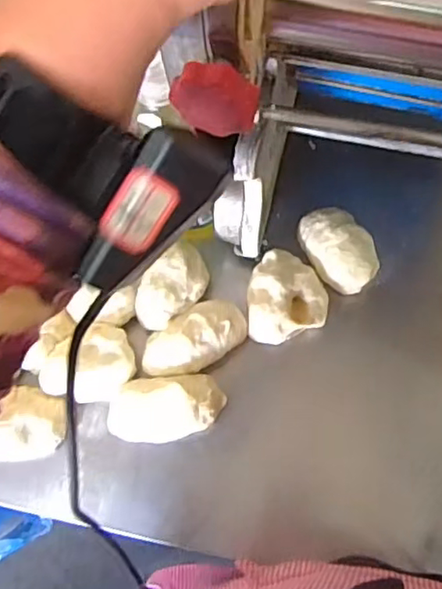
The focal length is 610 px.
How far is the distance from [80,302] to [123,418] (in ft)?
0.391

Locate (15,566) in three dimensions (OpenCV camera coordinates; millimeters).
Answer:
(-407, 552, 1277)

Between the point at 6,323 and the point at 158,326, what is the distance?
35.6cm

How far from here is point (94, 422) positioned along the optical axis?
56.4cm

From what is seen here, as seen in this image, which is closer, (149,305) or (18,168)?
(18,168)

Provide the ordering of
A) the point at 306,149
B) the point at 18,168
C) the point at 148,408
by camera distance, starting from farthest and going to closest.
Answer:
the point at 306,149 → the point at 148,408 → the point at 18,168

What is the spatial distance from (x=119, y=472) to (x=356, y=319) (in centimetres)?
26.6

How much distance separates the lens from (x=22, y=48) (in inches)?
7.97

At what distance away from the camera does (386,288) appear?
1.986ft

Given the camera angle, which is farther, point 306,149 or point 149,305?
point 306,149

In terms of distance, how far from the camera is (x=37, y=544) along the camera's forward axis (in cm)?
130.0

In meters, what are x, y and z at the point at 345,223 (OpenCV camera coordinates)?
(0.125, -0.070, 0.585)

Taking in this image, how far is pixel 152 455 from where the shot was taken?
0.555 metres

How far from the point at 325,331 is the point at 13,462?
12.13 inches

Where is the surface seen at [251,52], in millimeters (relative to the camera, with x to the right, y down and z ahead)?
(18, -126, 318)

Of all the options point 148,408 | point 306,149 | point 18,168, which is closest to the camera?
point 18,168

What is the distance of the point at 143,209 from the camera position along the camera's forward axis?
230 mm

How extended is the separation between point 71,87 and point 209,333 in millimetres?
371

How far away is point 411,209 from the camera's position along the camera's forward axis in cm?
61.2

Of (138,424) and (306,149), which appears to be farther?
(306,149)

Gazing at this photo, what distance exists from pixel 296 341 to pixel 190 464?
15.3 centimetres

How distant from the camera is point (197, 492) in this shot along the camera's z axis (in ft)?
1.833

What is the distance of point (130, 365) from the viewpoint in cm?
56.6
